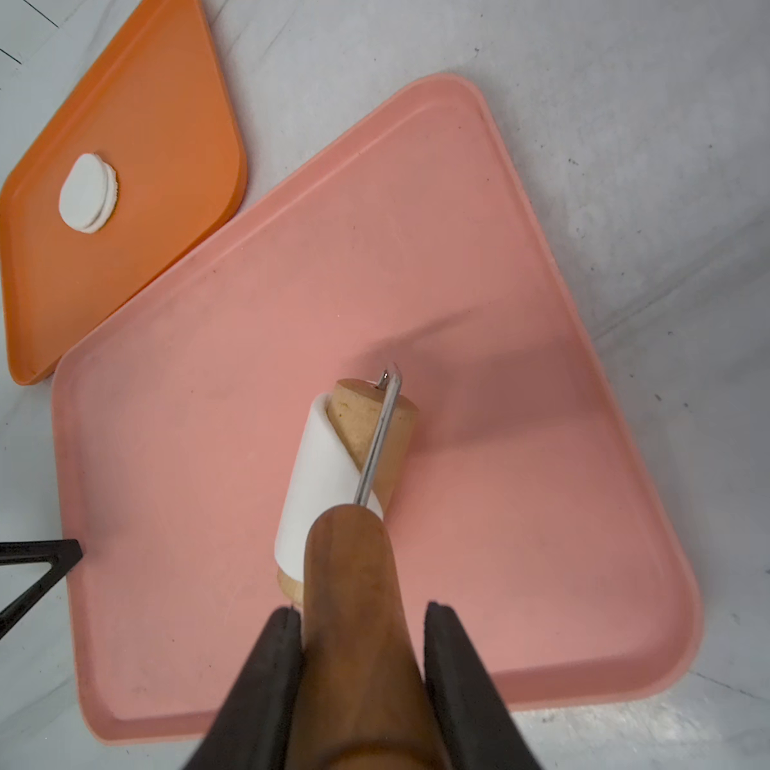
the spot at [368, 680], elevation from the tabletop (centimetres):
14
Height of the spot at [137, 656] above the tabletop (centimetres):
0
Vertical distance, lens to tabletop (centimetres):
20
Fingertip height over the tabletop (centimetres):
11
